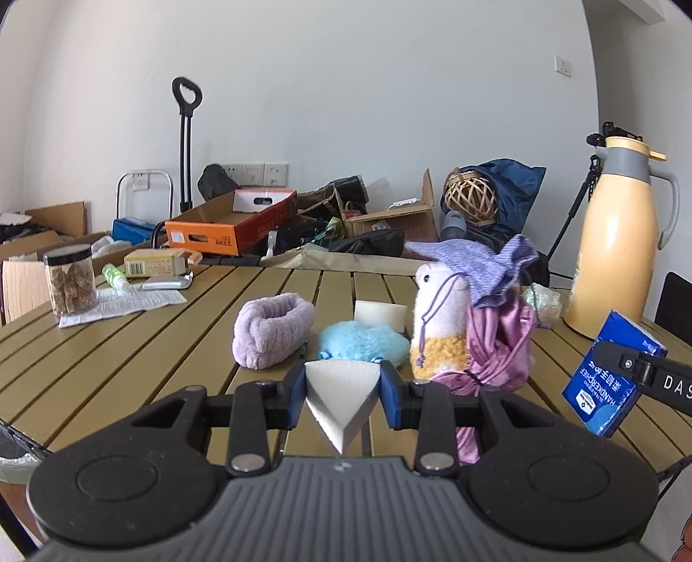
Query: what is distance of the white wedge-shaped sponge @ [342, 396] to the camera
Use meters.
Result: 0.124 m
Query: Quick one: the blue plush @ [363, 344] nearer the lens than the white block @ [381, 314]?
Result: Yes
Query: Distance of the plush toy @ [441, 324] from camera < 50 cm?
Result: Yes
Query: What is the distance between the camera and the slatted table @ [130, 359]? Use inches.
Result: 11.2 in
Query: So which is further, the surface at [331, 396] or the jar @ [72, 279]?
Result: The jar @ [72, 279]
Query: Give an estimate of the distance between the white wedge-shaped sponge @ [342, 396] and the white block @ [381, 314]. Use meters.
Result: 0.236 m
